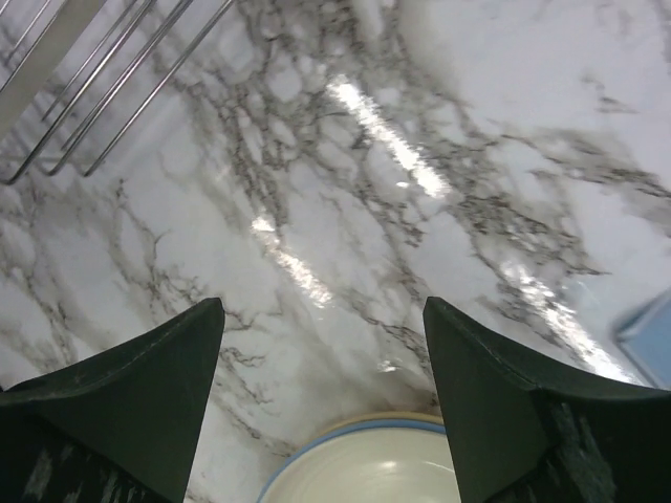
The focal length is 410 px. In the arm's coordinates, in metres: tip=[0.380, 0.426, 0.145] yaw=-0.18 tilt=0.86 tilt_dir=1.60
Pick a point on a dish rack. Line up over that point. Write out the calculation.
Dish rack: pixel (47, 99)
Where the gripper would land: (373, 276)
Offset right in the image ≈ -0.255 m
Offset up in the image ≈ 0.138 m
Image right, in the arm's axes = (cos(yaw), sin(yaw)) = (cos(-0.18), sin(-0.18)) = (0.984, -0.179)
Image up, in the arm's axes = (-sin(yaw), cos(yaw)) = (0.179, 0.984)
Move = offset right × image right + offset up × image up = -0.255 × (0.984, -0.179) + 0.138 × (0.179, 0.984) = (-0.226, 0.181) m
Target = tip + move = (0.380, 0.426) + (-0.226, 0.181) = (0.154, 0.607) m
Length of the move = √((-0.226)² + 0.181²) = 0.290 m
Lined up to begin with (within 0.02 m)? 0.290 ≥ 0.02, so no
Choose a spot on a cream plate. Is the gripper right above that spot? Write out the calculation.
Cream plate: pixel (388, 465)
Where the gripper would land: (373, 276)
Offset right in the image ≈ 0.008 m
Offset up in the image ≈ -0.129 m
Image right, in the arm's axes = (cos(yaw), sin(yaw)) = (cos(-0.18), sin(-0.18)) = (0.984, -0.179)
Image up, in the arm's axes = (-sin(yaw), cos(yaw)) = (0.179, 0.984)
Move = offset right × image right + offset up × image up = 0.008 × (0.984, -0.179) + (-0.129) × (0.179, 0.984) = (-0.015, -0.128) m
Target = tip + move = (0.380, 0.426) + (-0.015, -0.128) = (0.365, 0.298) m
Length of the move = √((-0.015)² + (-0.128)²) = 0.129 m
Lined up (within 0.02 m)? 0.129 ≥ 0.02, so no
